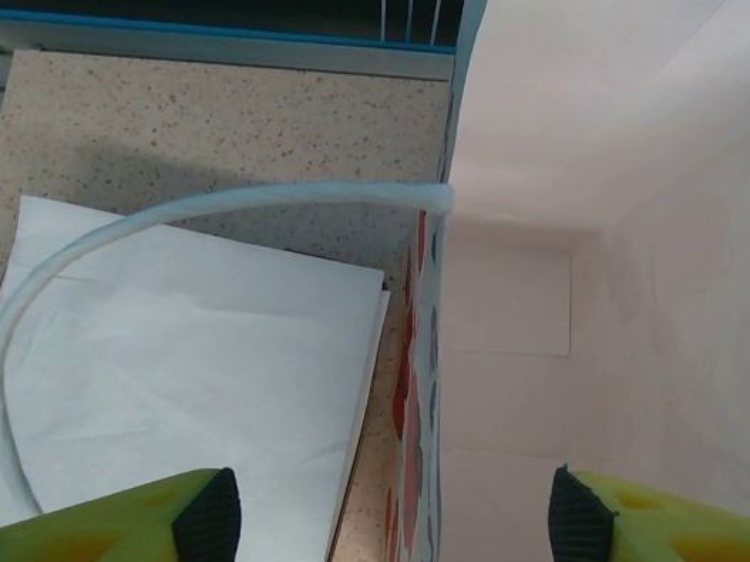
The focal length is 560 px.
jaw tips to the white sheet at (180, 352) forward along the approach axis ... 17.7 centimetres.
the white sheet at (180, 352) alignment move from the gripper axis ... 11.4 centimetres left; 8.7 centimetres down.
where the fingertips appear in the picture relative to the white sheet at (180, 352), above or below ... Below.
